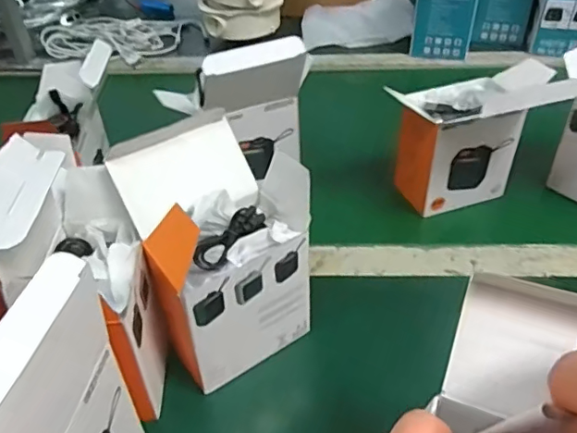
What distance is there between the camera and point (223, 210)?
38.0cm

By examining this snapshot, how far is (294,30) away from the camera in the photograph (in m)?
0.924

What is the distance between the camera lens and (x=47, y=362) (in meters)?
0.234

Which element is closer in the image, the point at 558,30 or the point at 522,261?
the point at 522,261

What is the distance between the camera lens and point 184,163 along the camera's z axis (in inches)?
15.00

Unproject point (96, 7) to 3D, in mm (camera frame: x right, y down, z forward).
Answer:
(-388, -422, 1071)

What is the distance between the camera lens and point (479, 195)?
0.553 metres

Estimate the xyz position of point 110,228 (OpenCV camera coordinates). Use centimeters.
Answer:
(-12.7, 0.8, 37.9)

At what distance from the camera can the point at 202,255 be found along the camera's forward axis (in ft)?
1.139

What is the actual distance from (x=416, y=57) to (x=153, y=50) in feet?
1.396

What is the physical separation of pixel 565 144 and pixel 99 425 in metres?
0.493

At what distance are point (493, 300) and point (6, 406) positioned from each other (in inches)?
8.60

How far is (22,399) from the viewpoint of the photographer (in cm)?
21.6

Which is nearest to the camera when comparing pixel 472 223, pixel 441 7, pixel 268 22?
pixel 472 223

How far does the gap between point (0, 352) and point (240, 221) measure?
19.6 cm

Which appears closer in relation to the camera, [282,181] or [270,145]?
[282,181]

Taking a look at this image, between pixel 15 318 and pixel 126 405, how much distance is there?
5.11 inches

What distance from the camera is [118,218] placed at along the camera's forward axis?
374 millimetres

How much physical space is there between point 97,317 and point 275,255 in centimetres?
12.2

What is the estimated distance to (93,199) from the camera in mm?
381

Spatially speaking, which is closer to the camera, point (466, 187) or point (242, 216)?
point (242, 216)

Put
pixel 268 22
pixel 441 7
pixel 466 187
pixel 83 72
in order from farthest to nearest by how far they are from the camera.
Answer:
1. pixel 268 22
2. pixel 441 7
3. pixel 466 187
4. pixel 83 72

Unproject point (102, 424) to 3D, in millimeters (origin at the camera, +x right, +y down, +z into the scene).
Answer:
(-105, 116, 297)
